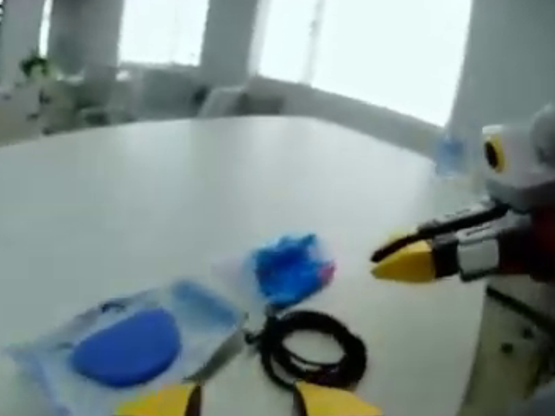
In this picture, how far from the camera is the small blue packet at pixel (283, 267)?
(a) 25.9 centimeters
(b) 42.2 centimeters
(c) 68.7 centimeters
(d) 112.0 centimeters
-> b
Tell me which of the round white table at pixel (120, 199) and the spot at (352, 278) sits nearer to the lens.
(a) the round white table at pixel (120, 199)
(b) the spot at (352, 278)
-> b
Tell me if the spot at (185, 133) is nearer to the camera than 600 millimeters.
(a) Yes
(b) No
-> b
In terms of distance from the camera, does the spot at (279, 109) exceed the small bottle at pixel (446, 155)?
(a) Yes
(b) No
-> a
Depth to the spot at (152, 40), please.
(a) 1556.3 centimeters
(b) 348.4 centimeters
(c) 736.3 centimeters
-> b
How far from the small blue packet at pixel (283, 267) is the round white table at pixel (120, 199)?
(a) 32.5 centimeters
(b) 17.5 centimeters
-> a
